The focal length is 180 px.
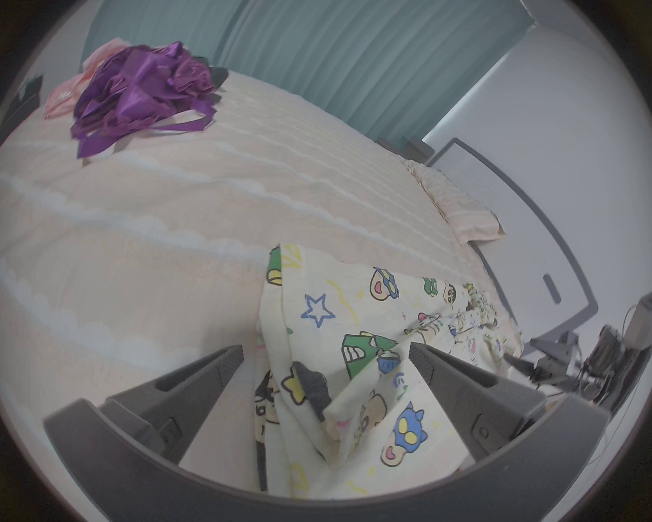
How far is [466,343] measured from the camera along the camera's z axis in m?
0.19

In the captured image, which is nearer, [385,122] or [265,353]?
[265,353]

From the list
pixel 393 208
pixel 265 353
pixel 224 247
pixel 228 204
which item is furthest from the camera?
pixel 393 208

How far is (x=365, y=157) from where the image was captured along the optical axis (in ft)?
1.73

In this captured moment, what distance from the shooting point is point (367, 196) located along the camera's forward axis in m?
0.30

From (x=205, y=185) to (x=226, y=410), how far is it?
0.17 metres

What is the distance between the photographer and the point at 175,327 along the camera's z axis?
0.07m

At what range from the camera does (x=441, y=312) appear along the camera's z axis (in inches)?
8.57

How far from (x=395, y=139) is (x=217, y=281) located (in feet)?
6.13

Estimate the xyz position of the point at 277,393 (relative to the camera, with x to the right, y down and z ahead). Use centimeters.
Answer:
(-2.5, 6.9, 7.7)

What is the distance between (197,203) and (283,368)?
137 mm

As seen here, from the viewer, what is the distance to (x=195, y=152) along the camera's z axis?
0.481 feet

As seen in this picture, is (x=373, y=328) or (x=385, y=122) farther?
(x=385, y=122)

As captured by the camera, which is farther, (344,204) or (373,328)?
(344,204)

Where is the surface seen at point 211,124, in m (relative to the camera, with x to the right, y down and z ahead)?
(-0.171, -0.204, 0.192)

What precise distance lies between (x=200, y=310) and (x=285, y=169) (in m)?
0.20

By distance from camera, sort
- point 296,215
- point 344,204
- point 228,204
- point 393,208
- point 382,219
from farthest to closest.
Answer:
1. point 393,208
2. point 382,219
3. point 344,204
4. point 296,215
5. point 228,204

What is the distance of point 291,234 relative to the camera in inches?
6.08

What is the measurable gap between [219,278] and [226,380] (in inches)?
2.37

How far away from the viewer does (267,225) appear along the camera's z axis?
14.5 cm

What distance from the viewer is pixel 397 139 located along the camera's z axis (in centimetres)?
138.3

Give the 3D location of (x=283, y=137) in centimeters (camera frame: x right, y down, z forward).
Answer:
(-7.7, -22.4, 27.6)

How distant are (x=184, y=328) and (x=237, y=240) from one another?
0.231ft
